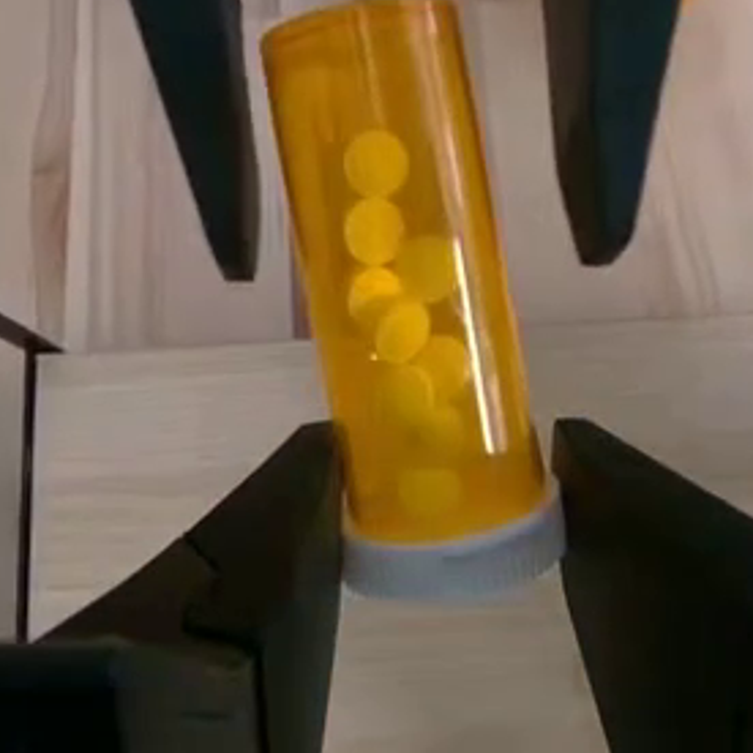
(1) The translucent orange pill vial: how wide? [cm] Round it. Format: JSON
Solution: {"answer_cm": 2}
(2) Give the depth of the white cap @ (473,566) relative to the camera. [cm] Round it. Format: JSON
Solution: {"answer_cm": 9}
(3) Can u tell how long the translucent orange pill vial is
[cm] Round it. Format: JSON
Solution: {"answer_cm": 7}
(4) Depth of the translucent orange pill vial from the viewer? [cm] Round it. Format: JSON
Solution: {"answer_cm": 9}
